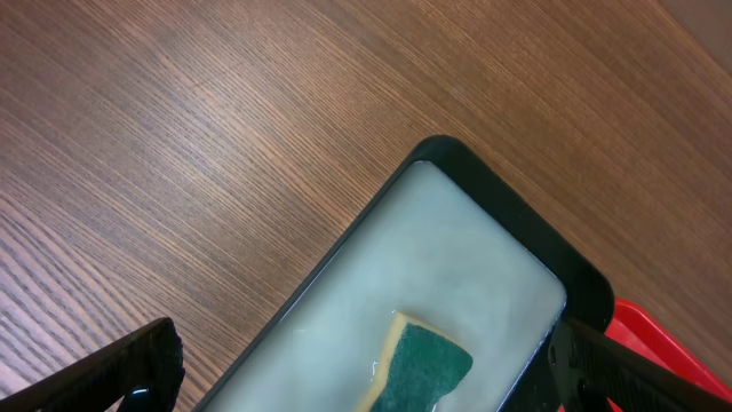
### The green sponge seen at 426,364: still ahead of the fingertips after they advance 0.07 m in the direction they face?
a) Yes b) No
a) Yes

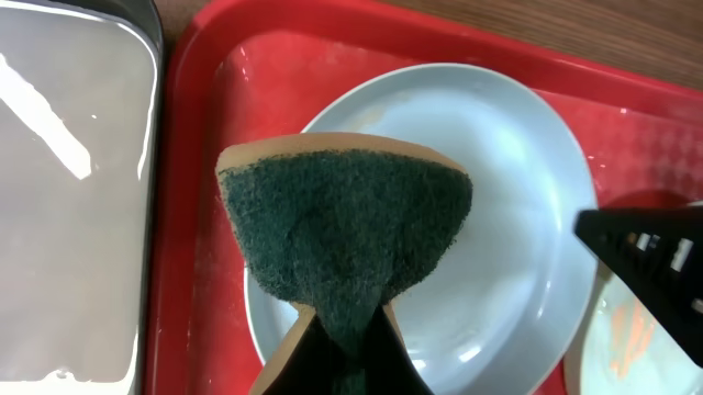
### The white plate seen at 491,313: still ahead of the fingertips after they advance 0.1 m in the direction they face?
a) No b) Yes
a) No

